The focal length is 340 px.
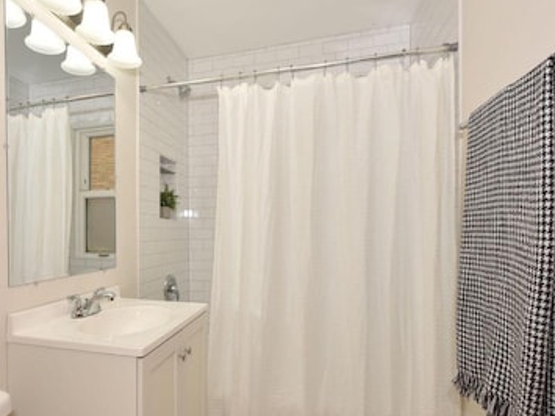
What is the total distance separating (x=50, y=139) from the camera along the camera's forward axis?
1.20 m

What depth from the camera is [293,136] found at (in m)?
1.76

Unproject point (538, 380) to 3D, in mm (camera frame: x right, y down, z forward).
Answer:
(569, 398, 894)

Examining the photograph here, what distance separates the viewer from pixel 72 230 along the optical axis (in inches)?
51.2

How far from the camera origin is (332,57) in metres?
2.46

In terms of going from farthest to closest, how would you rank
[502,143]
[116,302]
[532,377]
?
1. [116,302]
2. [502,143]
3. [532,377]

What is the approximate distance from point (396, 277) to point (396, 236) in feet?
0.61

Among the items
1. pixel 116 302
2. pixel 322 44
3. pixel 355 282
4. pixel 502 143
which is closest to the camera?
pixel 502 143

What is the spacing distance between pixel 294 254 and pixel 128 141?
3.40 feet

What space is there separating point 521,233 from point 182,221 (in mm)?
1880

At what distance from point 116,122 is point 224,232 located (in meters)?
0.77

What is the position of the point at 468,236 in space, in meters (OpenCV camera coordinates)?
(0.63, 0.11, 1.36)

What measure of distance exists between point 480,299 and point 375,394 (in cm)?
74

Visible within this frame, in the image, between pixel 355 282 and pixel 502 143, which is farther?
pixel 355 282

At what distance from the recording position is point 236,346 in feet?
5.58

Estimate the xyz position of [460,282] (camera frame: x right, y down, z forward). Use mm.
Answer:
(619, 274, 1369)

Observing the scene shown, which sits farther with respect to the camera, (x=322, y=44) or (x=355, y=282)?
(x=322, y=44)

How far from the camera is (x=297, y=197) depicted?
1735mm

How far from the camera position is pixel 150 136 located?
1.93 meters

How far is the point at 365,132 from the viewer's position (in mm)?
1734

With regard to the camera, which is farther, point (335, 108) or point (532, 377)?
point (335, 108)

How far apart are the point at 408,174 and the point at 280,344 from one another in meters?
1.00

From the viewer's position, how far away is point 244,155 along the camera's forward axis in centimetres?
178
